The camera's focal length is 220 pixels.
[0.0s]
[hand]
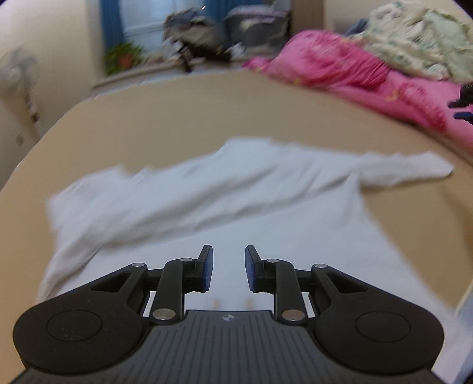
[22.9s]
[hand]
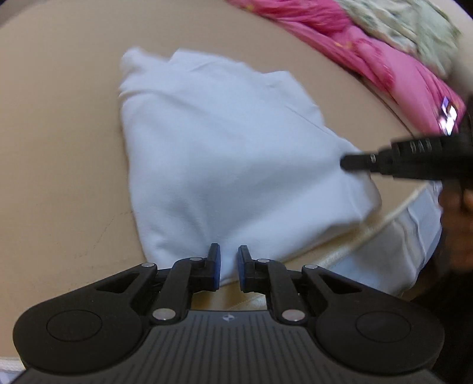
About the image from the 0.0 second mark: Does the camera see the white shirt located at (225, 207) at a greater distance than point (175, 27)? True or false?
False.
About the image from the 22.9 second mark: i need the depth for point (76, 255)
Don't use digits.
One hundred forty-one millimetres.
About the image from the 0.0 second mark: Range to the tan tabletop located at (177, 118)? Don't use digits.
Six hundred sixty-seven millimetres.
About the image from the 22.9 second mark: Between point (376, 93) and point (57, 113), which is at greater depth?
Point (376, 93).
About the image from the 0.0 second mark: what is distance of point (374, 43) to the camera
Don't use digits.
Seven hundred sixty millimetres.
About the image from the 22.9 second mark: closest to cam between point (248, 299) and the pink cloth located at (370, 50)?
Point (248, 299).
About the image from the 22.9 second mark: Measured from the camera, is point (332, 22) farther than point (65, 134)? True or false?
True.
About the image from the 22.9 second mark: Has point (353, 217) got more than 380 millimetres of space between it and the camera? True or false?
False.
